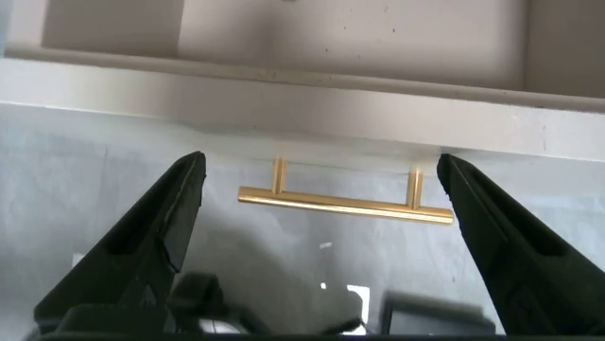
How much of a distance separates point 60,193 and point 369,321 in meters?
0.771

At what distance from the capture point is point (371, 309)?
2.166 feet

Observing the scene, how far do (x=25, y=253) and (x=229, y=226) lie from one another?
1.605ft

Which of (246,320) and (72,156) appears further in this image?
(72,156)

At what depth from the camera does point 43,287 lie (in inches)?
27.42

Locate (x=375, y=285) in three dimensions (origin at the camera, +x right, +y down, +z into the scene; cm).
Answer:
(16.1, 24.8, 66.2)

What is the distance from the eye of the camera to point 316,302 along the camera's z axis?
2.194 ft

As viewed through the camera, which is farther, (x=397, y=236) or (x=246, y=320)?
(x=397, y=236)

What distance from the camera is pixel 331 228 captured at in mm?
673

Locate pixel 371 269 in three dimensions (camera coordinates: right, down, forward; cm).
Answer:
(15.1, 21.3, 66.3)

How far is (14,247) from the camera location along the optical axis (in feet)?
2.356

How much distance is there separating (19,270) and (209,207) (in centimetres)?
47.1

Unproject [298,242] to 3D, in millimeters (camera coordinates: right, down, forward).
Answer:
(-7, 158, 673)

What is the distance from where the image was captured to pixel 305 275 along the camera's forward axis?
26.41 inches

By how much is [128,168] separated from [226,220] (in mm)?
269

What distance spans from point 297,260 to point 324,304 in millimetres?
113

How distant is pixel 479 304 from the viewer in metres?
0.651

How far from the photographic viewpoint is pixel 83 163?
73.0 cm

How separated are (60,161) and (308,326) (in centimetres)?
70.4

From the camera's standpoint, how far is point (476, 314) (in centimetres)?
63.1

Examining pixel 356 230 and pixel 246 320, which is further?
pixel 356 230
